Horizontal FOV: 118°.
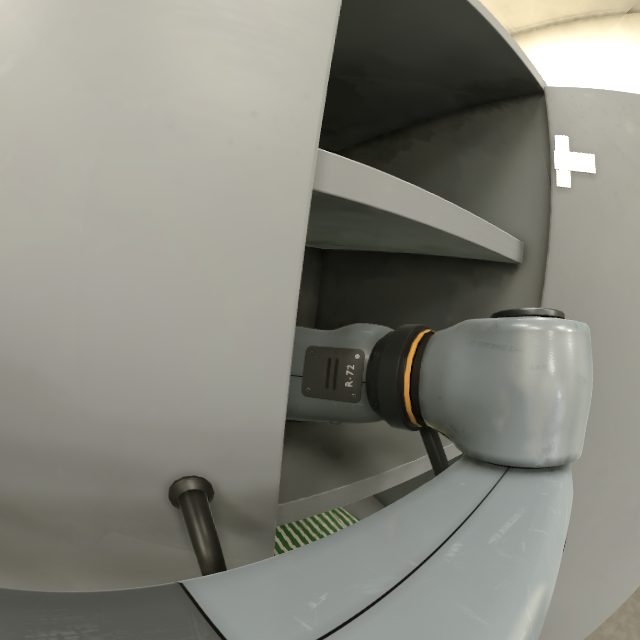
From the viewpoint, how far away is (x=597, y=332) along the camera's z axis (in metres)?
0.210

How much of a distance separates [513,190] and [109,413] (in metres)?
0.399

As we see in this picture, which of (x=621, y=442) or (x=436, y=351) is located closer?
(x=436, y=351)

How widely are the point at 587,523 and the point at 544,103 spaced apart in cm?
47.1

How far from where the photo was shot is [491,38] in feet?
0.576

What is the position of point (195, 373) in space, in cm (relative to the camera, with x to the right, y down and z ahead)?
(-4.5, 1.9, 10.6)

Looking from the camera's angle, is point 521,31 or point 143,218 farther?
point 521,31

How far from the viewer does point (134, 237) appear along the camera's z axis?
8.6 centimetres

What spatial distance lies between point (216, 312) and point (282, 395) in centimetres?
4.5

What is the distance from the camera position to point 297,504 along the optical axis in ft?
0.613

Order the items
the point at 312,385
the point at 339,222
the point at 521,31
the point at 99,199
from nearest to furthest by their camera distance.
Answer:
the point at 99,199
the point at 312,385
the point at 339,222
the point at 521,31

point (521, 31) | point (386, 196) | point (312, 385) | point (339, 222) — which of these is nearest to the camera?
point (386, 196)

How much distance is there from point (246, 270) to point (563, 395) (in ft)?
0.452

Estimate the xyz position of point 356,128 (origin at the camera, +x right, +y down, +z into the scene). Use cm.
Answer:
(6.3, -33.0, 46.4)

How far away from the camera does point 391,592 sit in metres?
0.042

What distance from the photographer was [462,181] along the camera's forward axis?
34.6 centimetres

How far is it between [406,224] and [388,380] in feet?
0.362

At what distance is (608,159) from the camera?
0.181 metres

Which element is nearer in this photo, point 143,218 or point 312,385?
point 143,218

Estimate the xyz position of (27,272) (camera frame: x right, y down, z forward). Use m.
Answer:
(-0.094, -0.015, 0.068)

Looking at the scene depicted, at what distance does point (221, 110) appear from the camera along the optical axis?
3.50 inches

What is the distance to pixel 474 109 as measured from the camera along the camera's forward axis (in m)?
0.313

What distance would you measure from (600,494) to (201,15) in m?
0.464
